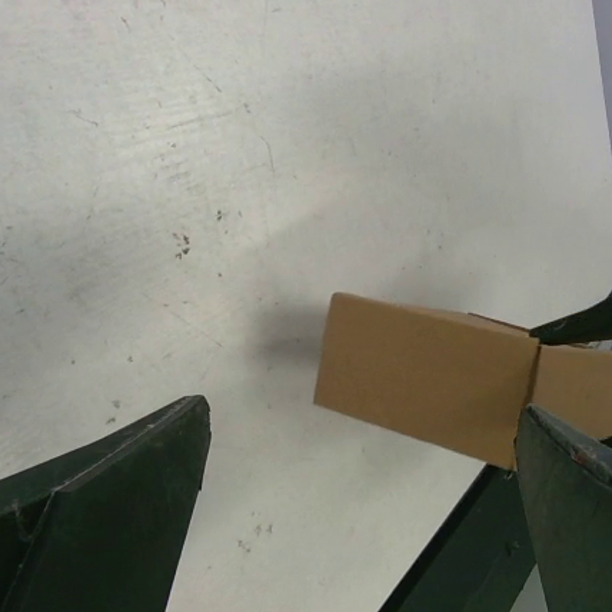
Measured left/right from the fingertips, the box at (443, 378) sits 3 centimeters right.
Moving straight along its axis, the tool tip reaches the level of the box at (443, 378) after 5 centimeters.
